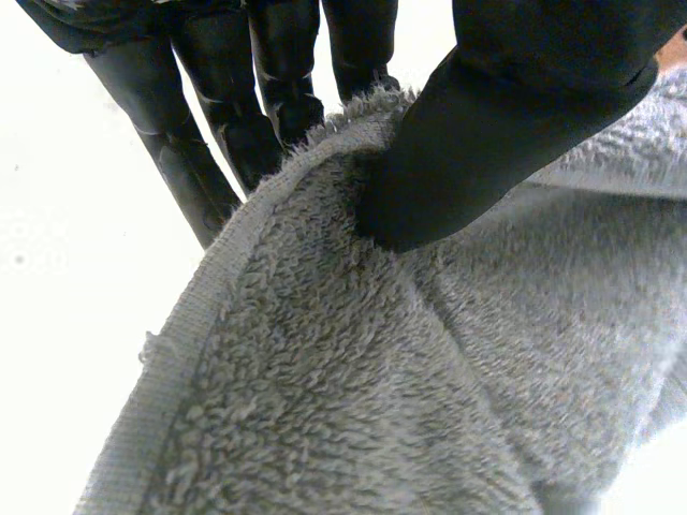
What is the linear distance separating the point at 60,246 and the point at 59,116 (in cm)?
17.3

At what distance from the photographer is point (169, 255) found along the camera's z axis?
0.641 metres

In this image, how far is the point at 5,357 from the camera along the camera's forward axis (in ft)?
1.712

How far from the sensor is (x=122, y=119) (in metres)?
0.582

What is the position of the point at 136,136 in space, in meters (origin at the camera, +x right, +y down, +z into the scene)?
(-0.296, -0.177, 0.596)

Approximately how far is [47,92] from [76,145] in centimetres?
7.0

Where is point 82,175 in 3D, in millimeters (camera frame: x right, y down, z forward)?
(-359, -117, 572)

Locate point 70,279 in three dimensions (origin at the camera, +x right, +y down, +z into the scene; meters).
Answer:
(-0.384, 0.026, 0.585)

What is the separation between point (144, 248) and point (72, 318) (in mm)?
136

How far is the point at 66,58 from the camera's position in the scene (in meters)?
0.543

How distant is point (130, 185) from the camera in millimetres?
602

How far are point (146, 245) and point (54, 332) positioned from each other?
0.169 m

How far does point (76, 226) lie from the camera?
0.578 m

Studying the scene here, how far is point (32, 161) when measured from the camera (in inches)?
21.41

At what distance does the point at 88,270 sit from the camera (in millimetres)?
594

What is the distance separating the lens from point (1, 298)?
551 mm

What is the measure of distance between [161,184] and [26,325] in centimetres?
26.4
